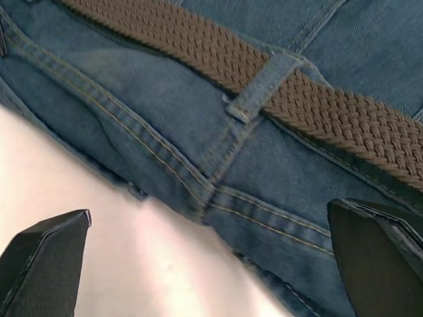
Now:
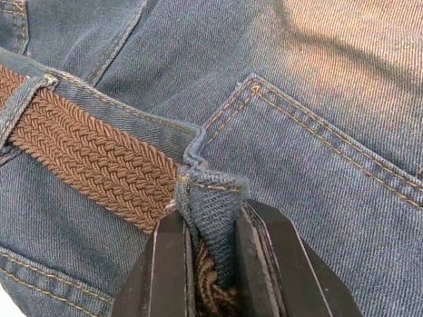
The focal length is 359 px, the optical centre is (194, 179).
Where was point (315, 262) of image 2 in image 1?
on the gripper
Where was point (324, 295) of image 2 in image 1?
on the gripper
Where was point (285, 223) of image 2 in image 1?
on the gripper
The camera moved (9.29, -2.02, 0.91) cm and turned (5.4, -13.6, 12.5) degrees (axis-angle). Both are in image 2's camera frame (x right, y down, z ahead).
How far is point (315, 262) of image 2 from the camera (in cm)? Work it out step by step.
Match in image 1: it moves with the camera, so can't triangulate
Depth ≈ 6.7 cm
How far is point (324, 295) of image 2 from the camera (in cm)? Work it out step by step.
Match in image 1: it moves with the camera, so can't triangulate
Depth ≈ 6.1 cm
